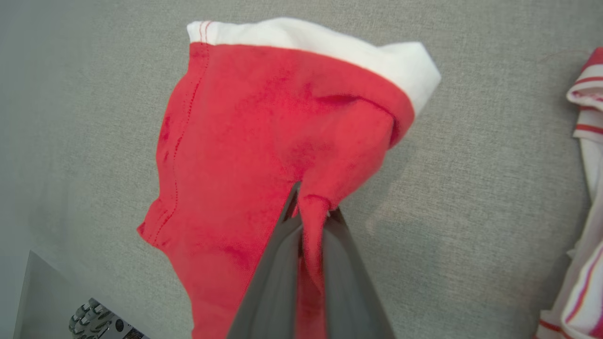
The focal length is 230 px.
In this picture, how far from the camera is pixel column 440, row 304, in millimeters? 137 mm
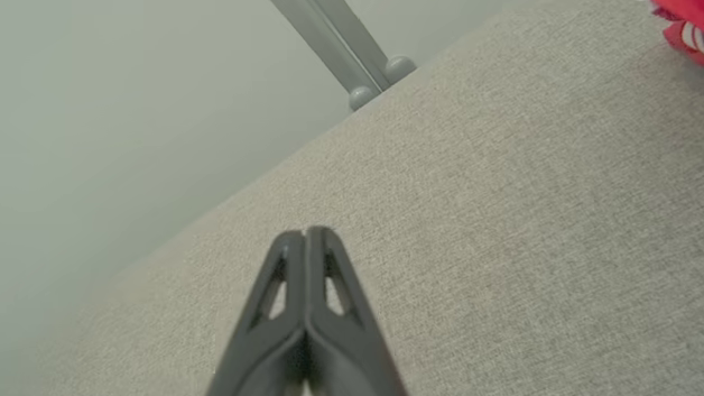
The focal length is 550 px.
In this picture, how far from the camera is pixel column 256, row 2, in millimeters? 688 mm
